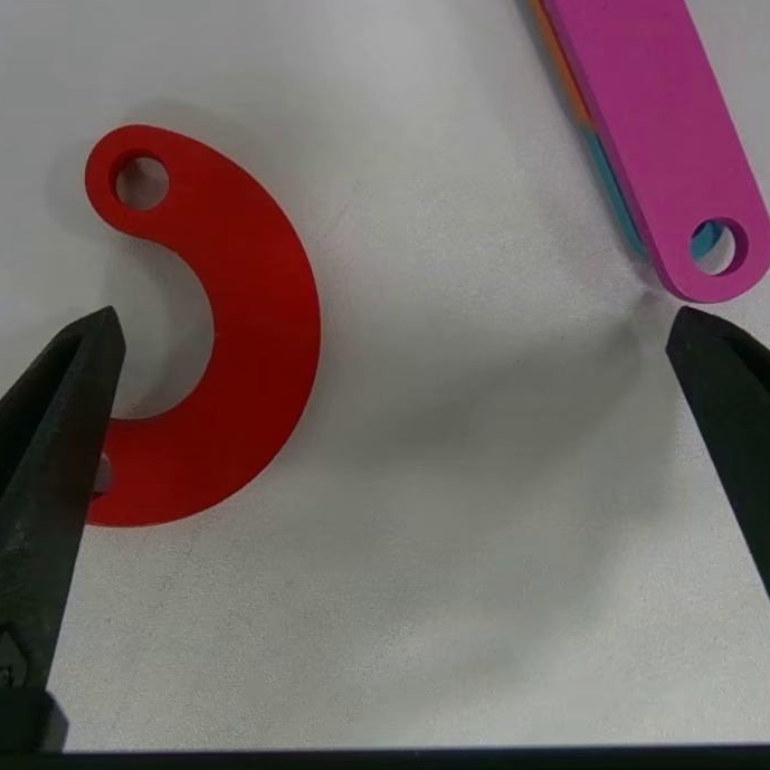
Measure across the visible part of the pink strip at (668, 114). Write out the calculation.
True size ≈ 2.1 cm
Edge pixels: (599, 142), (722, 94)
Size in the image = √((722 − 599)² + (142 − 94)²) = 132 px
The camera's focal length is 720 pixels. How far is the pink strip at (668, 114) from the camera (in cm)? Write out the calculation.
Distance from the camera = focal length × true size / size in the image = 720 × 2.1 / 132 = 11.5 cm
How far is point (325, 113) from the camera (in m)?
0.126
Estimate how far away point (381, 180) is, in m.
0.127
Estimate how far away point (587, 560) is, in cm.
13.3
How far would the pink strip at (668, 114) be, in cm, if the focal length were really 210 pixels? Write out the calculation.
Distance from the camera = focal length × true size / size in the image = 210 × 2.1 / 132 = 3.3 cm
